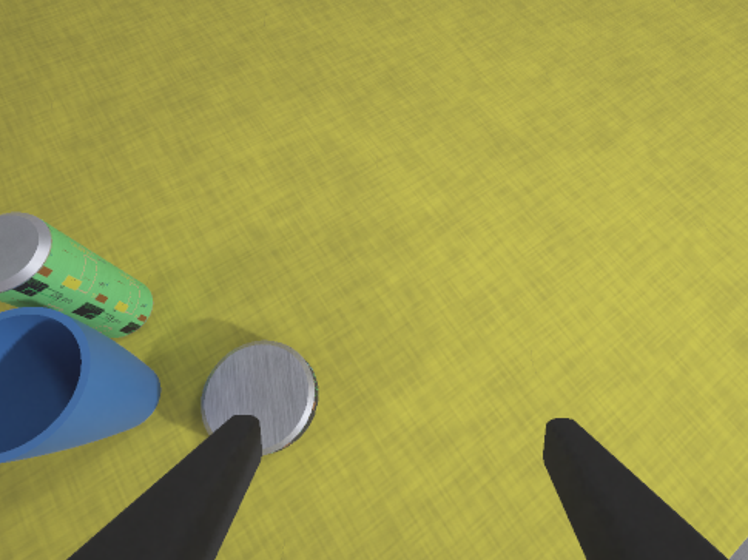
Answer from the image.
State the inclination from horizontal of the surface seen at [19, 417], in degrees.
82 deg.
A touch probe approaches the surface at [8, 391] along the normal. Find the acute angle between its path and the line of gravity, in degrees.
83 deg.
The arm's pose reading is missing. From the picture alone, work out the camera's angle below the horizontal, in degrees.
71 deg.
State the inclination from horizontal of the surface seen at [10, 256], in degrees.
0 deg.
